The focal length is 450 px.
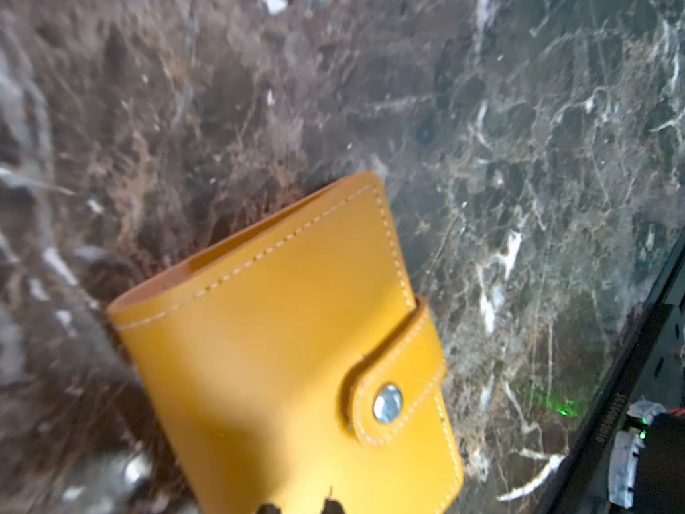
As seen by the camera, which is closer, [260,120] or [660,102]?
[260,120]

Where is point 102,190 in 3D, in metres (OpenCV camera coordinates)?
(-0.052, -0.013, 0.092)

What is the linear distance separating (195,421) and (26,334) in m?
0.04

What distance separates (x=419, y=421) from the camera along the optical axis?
13.6 centimetres

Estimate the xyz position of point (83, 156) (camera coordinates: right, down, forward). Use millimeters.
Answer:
(-55, -20, 89)

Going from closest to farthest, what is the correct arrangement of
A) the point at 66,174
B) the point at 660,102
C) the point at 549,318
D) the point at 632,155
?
the point at 66,174 < the point at 549,318 < the point at 632,155 < the point at 660,102

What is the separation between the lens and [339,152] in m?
0.14

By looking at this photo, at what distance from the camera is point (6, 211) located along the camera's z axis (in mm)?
80

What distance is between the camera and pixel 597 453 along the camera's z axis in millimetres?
241

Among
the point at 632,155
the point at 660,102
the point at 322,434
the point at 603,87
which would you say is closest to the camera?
the point at 322,434

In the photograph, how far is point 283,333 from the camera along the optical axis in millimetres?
101

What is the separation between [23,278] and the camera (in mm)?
82

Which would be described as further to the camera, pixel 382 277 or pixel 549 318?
pixel 549 318

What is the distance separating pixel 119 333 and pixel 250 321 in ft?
0.09

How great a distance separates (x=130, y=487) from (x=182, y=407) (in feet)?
0.08

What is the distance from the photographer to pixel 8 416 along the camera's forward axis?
8.1 cm

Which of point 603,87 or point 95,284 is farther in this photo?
point 603,87

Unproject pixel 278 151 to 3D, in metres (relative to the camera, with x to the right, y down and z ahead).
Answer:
(-0.018, -0.027, 0.121)

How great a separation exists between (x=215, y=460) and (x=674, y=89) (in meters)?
0.36

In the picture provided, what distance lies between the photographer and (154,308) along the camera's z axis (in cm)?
8.4

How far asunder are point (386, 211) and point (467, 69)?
81 mm

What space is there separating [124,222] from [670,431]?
27.1cm

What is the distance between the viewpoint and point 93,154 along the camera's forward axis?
90mm
